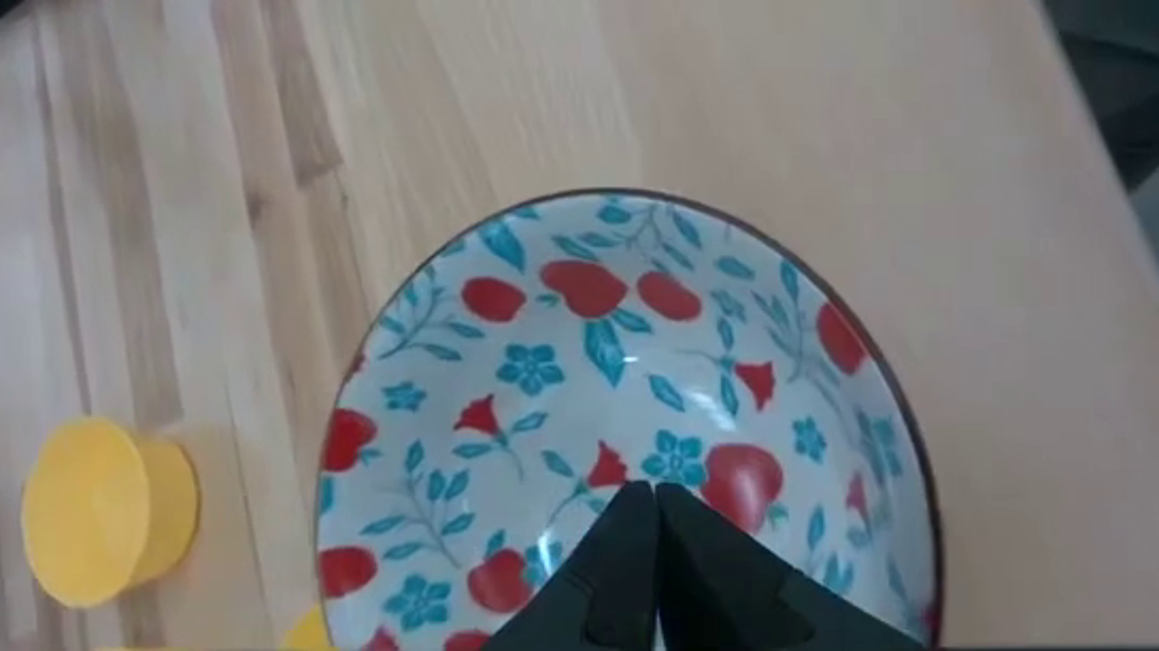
If the photo were flipped horizontally, which side would the yellow mini bowl at (111, 496) be on, left or right? Answer: Right
Which side of centre, left or right, is the only one the yellow mini bowl at (111, 496) is present in? Answer: Left
